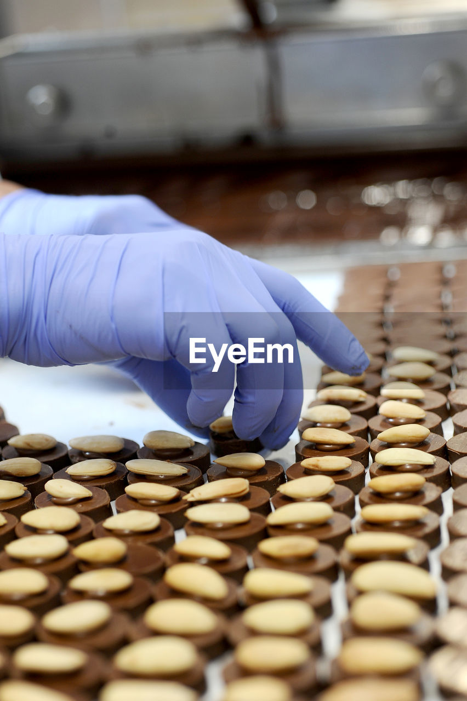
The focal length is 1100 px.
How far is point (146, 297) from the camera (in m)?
0.385
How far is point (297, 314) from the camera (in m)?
0.427
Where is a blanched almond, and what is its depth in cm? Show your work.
Position in the image: (394, 579)
Edge pixels: (352, 574), (436, 585)
Apparent span = √((436 − 352)² + (585 − 574)²) = 85 px
True span ≈ 2.3 cm
Distance = focal length × true span / apparent span = 1100 × 2.3 / 85 = 29.8 cm
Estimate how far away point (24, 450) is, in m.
0.420
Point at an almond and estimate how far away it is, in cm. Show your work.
Position in the image: (180, 618)
Edge pixels: (143, 615), (218, 620)
Apparent span = √((218 − 143)² + (620 − 615)²) = 75 px
True span ≈ 2.1 cm
Distance = focal length × true span / apparent span = 1100 × 2.1 / 75 = 30.8 cm
